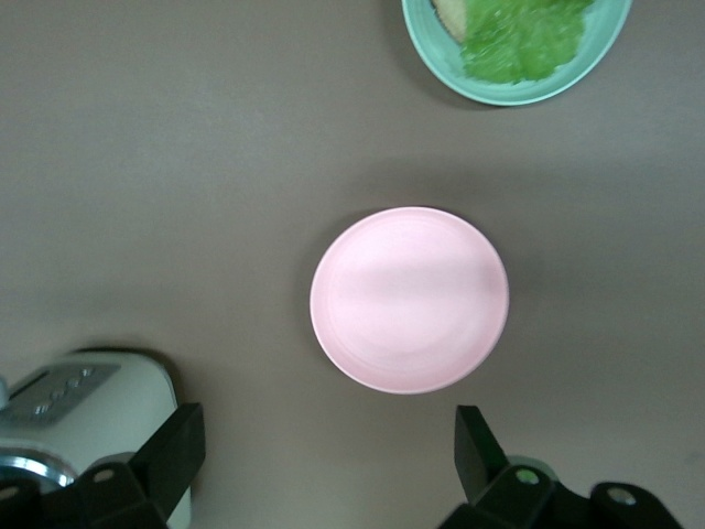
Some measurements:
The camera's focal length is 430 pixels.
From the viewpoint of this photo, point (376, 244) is 43.5 centimeters away.
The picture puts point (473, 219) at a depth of 43.7 centimeters.
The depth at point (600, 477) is 51.1 centimeters.
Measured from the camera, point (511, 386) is 48.3 centimeters away.
